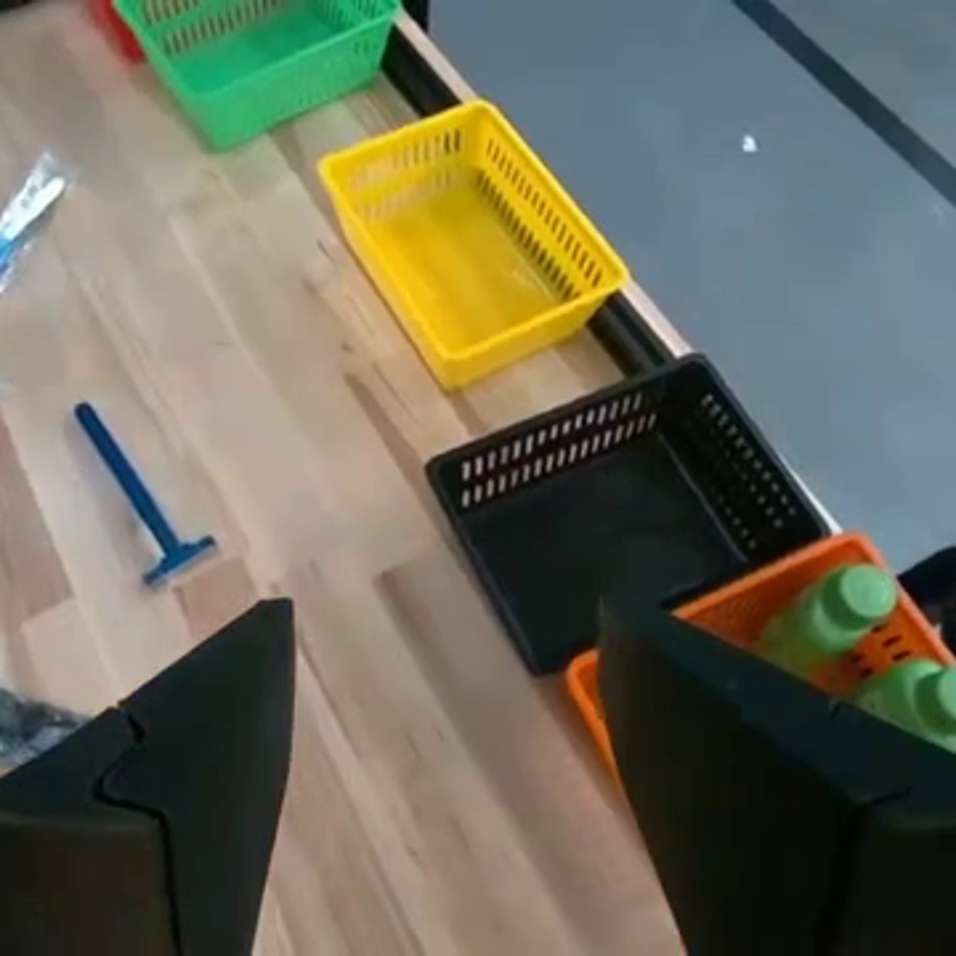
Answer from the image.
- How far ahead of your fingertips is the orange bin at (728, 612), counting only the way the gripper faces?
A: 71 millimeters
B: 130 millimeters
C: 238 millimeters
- C
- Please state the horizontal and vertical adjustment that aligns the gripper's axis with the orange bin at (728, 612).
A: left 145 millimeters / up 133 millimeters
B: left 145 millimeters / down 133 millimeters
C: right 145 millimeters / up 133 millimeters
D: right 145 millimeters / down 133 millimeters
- D
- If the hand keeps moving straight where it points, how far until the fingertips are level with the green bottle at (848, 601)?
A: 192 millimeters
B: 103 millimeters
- A
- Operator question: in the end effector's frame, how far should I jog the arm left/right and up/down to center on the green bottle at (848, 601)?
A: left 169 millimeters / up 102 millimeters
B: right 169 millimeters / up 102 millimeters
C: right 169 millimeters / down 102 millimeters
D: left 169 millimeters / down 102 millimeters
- C
